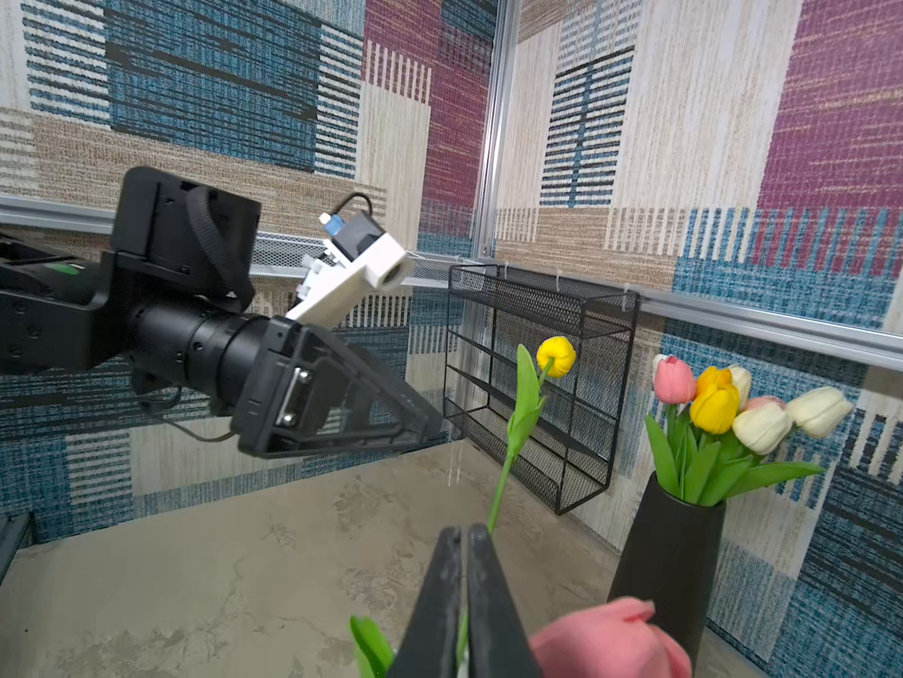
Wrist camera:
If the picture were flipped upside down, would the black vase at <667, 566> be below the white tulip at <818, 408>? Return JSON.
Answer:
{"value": "no"}
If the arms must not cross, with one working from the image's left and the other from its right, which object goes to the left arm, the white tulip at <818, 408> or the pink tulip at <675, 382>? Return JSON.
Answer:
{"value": "the pink tulip"}
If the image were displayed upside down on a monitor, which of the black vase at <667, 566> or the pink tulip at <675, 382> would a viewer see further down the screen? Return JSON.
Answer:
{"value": "the pink tulip"}
